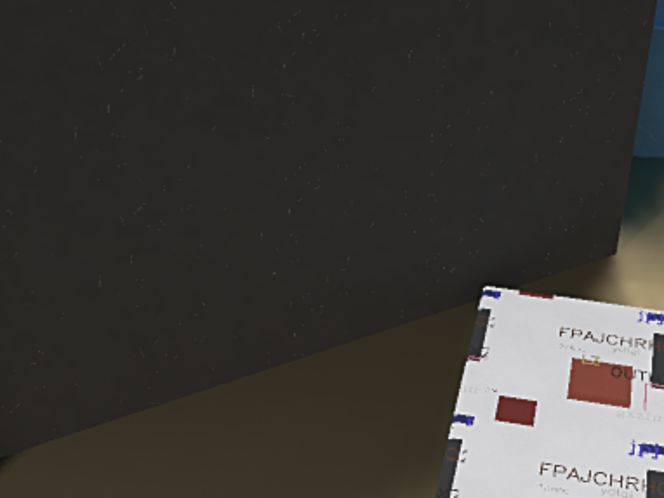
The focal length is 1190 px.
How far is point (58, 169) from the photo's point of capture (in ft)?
1.397

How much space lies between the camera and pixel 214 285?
19.17 inches

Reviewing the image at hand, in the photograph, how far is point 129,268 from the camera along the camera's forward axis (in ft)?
1.520

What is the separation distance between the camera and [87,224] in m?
0.444

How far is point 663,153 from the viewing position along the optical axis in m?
0.660

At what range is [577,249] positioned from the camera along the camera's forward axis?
574mm
